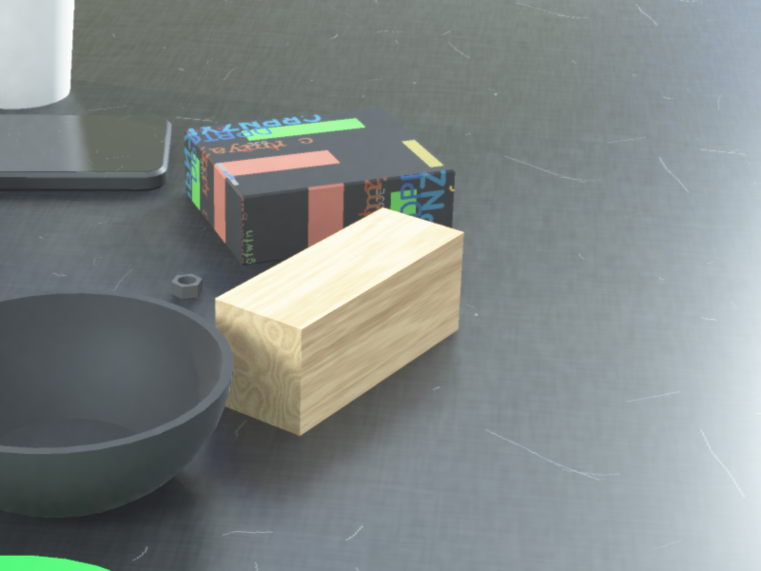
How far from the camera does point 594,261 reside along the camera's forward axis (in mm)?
650

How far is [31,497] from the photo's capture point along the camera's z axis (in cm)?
45.7

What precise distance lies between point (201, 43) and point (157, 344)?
0.372 meters

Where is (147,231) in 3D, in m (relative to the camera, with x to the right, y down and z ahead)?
(-0.089, -0.020, 0.661)

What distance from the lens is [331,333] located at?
1.731ft

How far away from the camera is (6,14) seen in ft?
2.474

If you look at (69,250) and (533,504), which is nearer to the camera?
(533,504)

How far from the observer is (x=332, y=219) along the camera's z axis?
0.642 metres

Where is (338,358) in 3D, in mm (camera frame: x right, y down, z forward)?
(-13, 22, 535)

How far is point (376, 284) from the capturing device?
1.779ft

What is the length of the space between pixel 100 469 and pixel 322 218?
209 millimetres

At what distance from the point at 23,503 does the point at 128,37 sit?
454 mm

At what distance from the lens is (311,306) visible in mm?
526

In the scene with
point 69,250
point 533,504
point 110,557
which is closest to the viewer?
point 110,557

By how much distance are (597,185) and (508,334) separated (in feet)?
0.475

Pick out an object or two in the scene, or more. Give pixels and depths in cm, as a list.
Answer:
- nut [186,286]: 60.8 cm
- box [310,179]: 64.1 cm

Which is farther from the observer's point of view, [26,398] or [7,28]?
[7,28]

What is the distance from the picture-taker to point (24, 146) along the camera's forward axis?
0.715m
